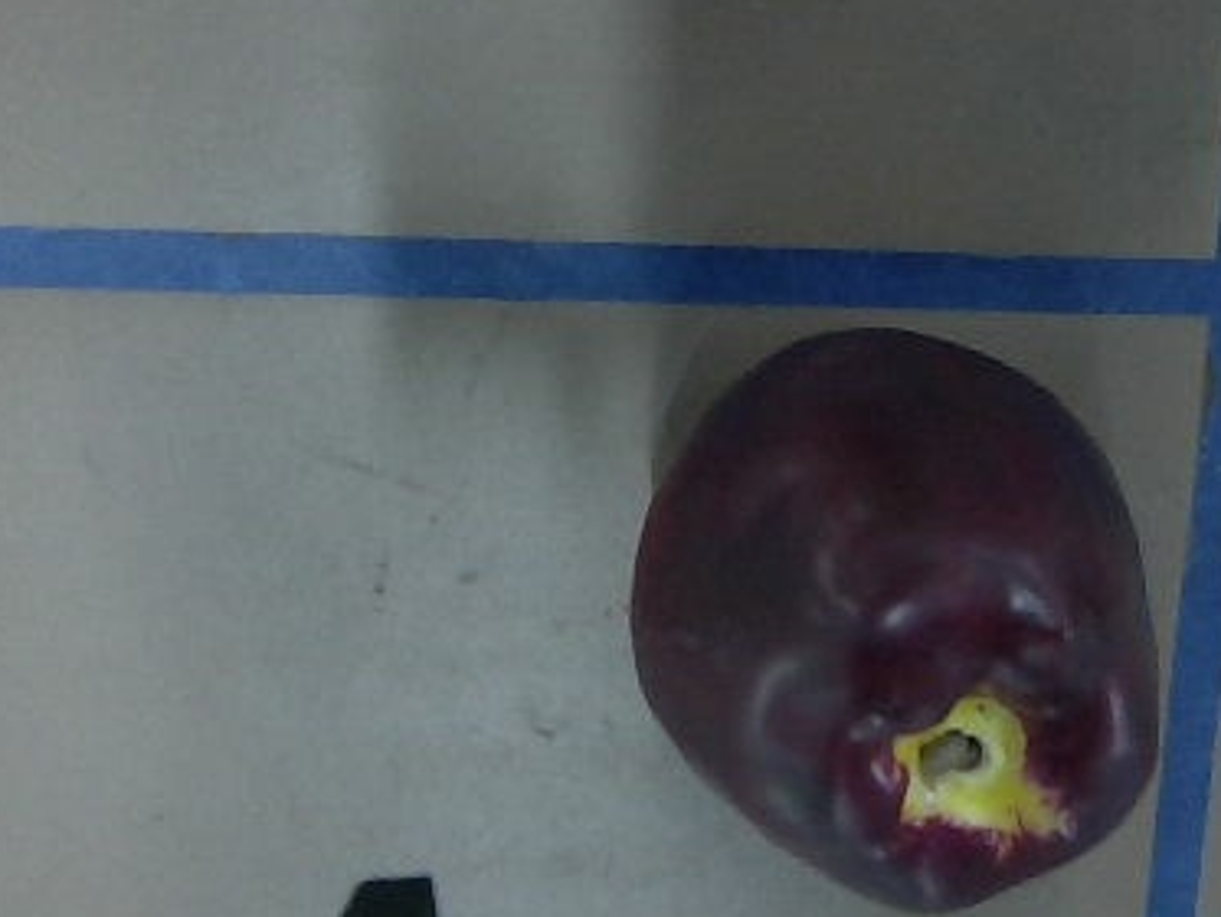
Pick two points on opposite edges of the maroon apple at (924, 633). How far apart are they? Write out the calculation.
Physical size ≈ 7.9 cm
Edges: (707, 416), (1115, 824)
Apparent size = √((1115 - 707)² + (824 - 416)²) = 577 px
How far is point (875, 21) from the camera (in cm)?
24.4
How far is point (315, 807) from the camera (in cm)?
26.6
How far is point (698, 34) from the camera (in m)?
0.242
